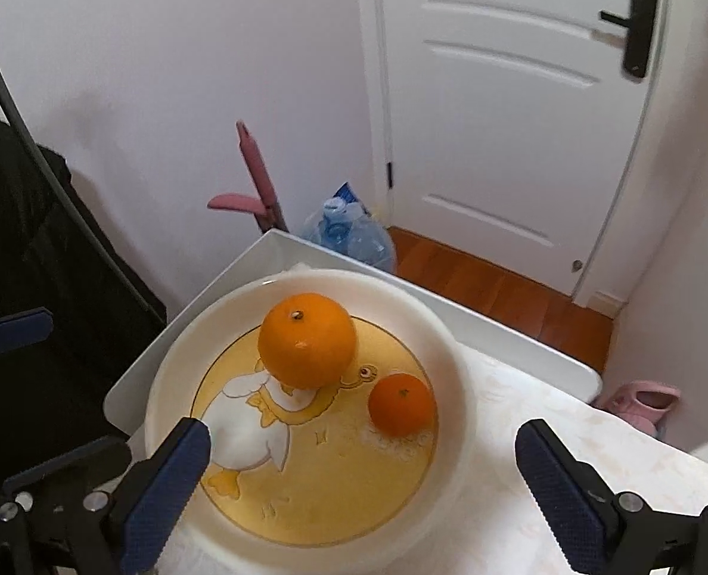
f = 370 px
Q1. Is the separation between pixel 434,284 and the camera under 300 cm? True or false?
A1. True.

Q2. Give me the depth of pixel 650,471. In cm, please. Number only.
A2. 16.1

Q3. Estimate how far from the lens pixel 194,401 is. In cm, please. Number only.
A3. 22.6

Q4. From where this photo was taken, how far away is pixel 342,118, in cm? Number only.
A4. 102.9

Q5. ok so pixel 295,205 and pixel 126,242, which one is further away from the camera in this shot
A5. pixel 295,205

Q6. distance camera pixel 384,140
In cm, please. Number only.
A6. 117.8

